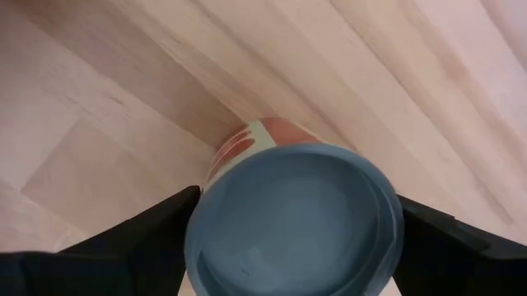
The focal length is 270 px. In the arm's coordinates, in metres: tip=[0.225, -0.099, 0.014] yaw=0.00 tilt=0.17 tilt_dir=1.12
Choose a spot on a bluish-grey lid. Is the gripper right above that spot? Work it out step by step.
Bluish-grey lid: pixel (293, 222)
Going straight down, the gripper lands at: (287, 195)
Offset right in the image: about -0.002 m
Offset up in the image: about -0.001 m
Image right, in the arm's axes = (cos(yaw), sin(yaw)) = (cos(0.00), sin(0.00)) = (1.000, 0.000)
Image up, in the arm's axes = (-sin(yaw), cos(yaw)) = (0.000, 1.000)
Move = offset right * image right + offset up * image up = -0.002 * (1.000, 0.000) + (-0.001) * (0.000, 1.000) = (-0.002, -0.001) m
New position = tip + move = (0.225, -0.099) + (-0.002, -0.001) = (0.223, -0.100) m
Distance to move = sqrt((-0.002)^2 + (-0.001)^2) = 0.002 m
Lined up (within 0.02 m)? 0.002 < 0.02, so yes
